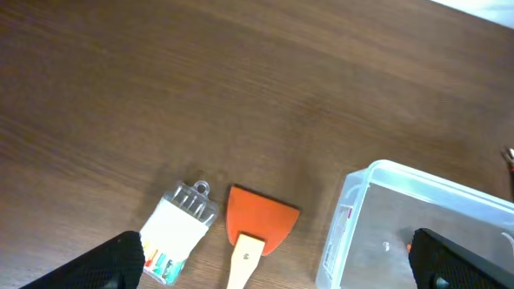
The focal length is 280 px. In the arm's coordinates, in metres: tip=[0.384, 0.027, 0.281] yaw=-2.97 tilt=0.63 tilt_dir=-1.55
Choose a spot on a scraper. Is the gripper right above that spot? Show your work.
Scraper: at (262, 218)
Where the gripper would land: (253, 205)
Gap right in the image ≈ 0.011 m
Gap up in the image ≈ -0.016 m
Image right, in the arm's axes = (cos(yaw), sin(yaw)) = (cos(-2.97), sin(-2.97)) = (-0.985, -0.171)
Image up, in the arm's axes = (-sin(yaw), cos(yaw)) = (0.171, -0.985)
Move = gap right · image right + gap up · image up = 0.011 · (-0.985, -0.171) + (-0.016) · (0.171, -0.985) = (-0.014, 0.014) m
New position = tip + move = (0.384, 0.027) + (-0.014, 0.014) = (0.370, 0.041) m
Length of the move = √((-0.014)² + 0.014²) = 0.01980 m
Lined up (within 0.02 m)? 0.01980 < 0.02, so yes
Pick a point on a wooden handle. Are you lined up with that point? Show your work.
Wooden handle: at (248, 250)
Where the gripper would land: (253, 205)
Gap right in the image ≈ -0.006 m
Gap up in the image ≈ -0.055 m
Image right, in the arm's axes = (cos(yaw), sin(yaw)) = (cos(-2.97), sin(-2.97)) = (-0.985, -0.171)
Image up, in the arm's axes = (-sin(yaw), cos(yaw)) = (0.171, -0.985)
Move = gap right · image right + gap up · image up = -0.006 · (-0.985, -0.171) + (-0.055) · (0.171, -0.985) = (-0.003, 0.055) m
New position = tip + move = (0.384, 0.027) + (-0.003, 0.055) = (0.381, 0.082) m
Length of the move = √((-0.003)² + 0.055²) = 0.055 m
Lined up (within 0.02 m)? 0.055 ≥ 0.02, so no
